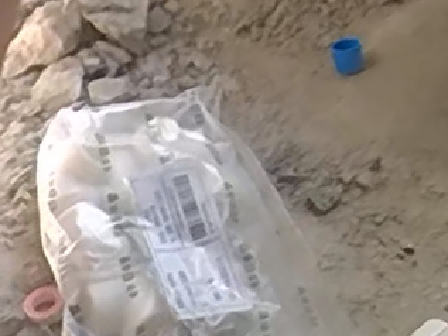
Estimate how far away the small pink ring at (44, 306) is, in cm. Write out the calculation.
Opposite edges: (21, 303), (62, 303)
Actual size ≈ 2.2 cm
Size in the image = 62 - 21 = 41 px
Focal length ≈ 830 px
Distance from the camera = focal length · actual size / size in the image = 830 · 2.2 / 41 = 44.5 cm
